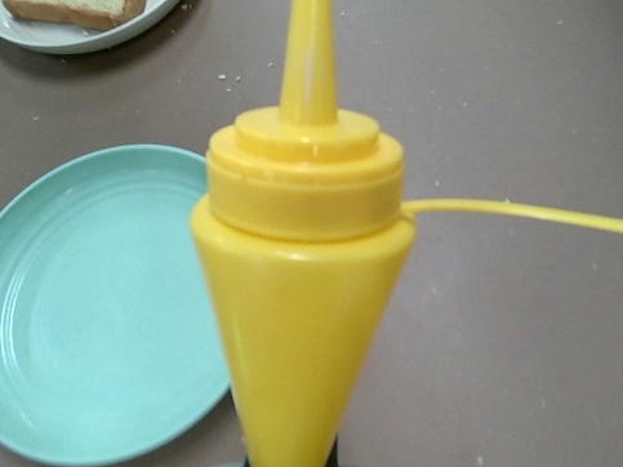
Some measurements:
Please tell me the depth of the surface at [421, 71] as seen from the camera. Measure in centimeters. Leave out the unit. 36.8
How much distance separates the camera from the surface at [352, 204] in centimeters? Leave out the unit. 7.6
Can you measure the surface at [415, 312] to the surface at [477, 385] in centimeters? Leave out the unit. 5.3
